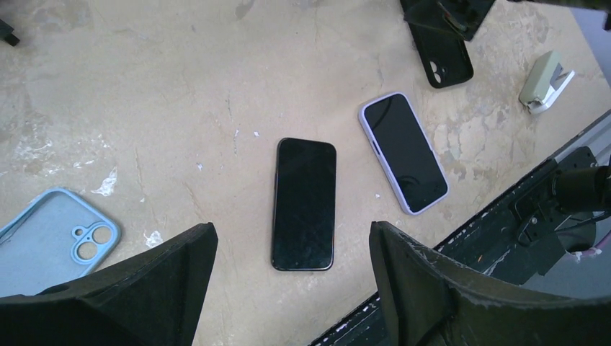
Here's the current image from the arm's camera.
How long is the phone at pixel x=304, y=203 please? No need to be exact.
The actual length of the phone at pixel x=304, y=203 is close to 143 millimeters.
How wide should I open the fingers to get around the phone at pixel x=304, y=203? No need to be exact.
A gripper closing on the phone at pixel x=304, y=203 needs an opening of about 69 millimeters.
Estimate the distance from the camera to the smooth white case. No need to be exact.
The distance from the camera to the smooth white case is 384 millimeters.
